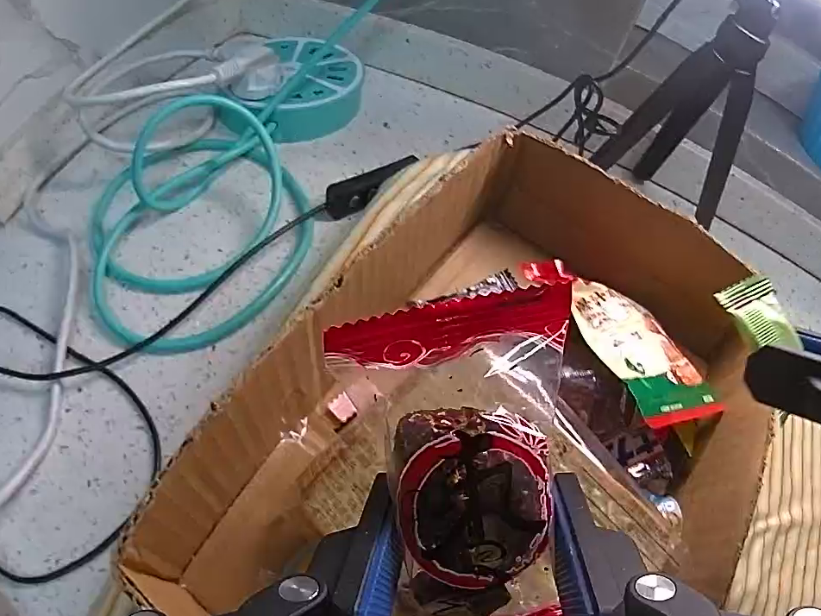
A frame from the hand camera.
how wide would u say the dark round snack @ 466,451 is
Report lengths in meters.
0.030 m
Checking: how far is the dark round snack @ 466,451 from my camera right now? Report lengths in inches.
3.9 in
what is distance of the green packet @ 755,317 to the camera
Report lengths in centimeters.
15.1 cm
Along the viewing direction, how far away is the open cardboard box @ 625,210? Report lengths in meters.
0.252 m
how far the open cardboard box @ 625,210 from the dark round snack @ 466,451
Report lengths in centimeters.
19.4 cm
